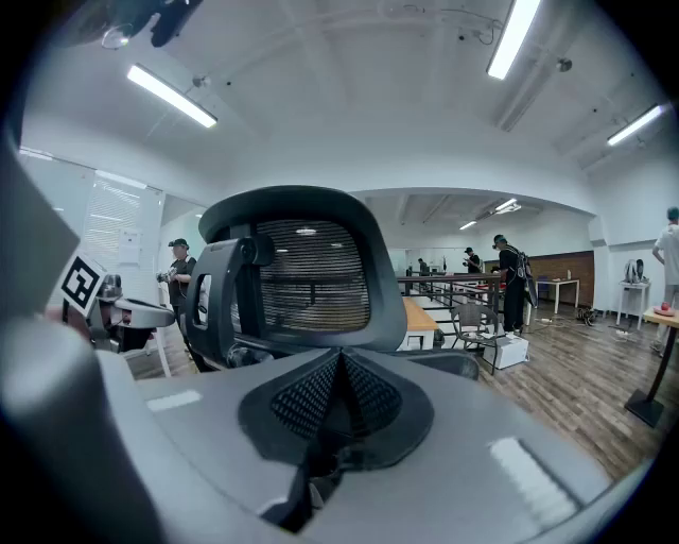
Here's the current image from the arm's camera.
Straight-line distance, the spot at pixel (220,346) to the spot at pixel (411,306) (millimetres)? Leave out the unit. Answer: 1644
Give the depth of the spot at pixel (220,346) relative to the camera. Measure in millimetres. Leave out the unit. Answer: 127
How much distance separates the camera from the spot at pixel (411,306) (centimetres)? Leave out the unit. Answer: 151.3
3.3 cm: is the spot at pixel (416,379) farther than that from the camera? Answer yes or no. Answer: Yes
